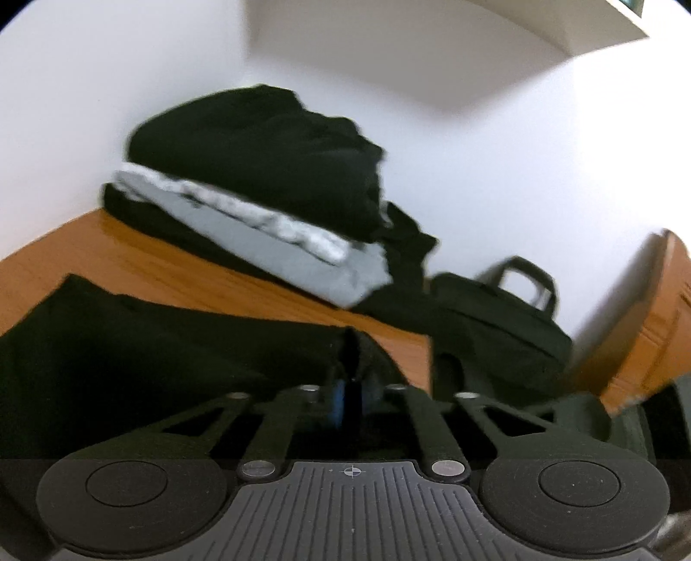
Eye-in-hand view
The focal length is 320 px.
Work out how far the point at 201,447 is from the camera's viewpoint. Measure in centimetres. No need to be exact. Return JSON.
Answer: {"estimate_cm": 6}
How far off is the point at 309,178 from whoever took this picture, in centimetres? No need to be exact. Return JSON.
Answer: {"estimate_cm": 30}
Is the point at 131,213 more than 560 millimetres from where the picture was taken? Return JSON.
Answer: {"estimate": false}
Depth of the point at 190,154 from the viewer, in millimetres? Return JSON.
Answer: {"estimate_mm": 294}
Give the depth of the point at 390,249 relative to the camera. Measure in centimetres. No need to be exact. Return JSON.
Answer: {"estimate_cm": 43}
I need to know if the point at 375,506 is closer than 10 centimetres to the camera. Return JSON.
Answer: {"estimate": true}
